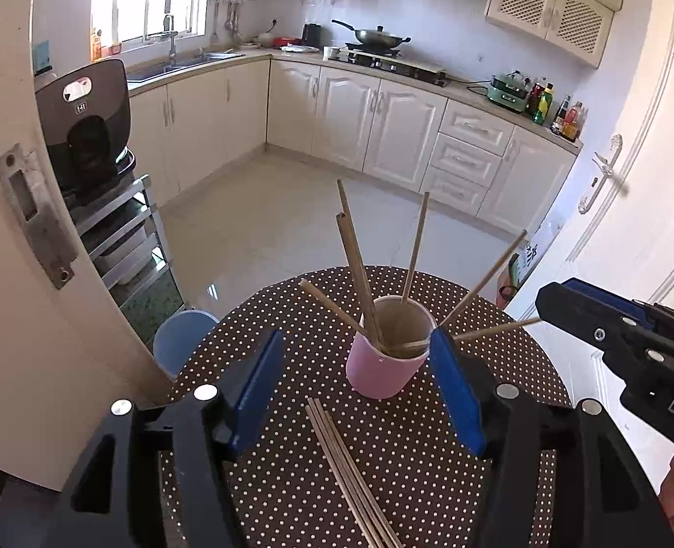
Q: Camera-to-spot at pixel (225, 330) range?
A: Estimated at 38.5cm.
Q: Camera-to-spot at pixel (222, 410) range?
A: Estimated at 7.4cm.
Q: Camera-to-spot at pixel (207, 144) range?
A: Estimated at 161.2cm.
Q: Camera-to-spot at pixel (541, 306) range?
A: Estimated at 11.4cm.
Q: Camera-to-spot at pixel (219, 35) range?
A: Estimated at 170.2cm.
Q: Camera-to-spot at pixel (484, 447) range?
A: Estimated at 6.5cm.
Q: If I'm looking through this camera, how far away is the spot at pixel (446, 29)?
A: Depth: 145.7cm.
